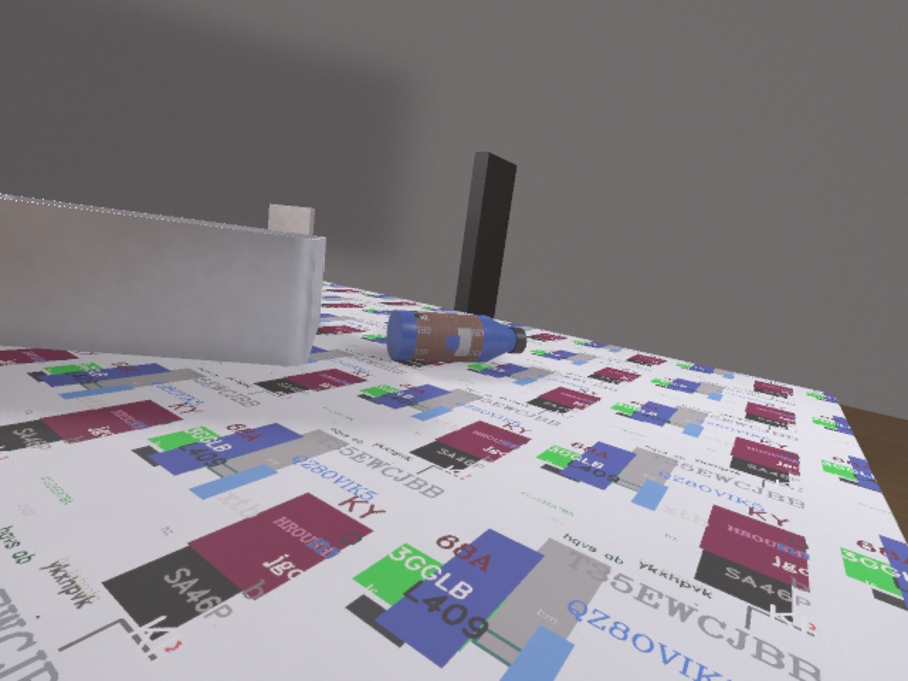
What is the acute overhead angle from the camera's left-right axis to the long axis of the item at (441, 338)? 24°
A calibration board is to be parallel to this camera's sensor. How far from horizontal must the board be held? 79°
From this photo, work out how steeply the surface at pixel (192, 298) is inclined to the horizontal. 90°
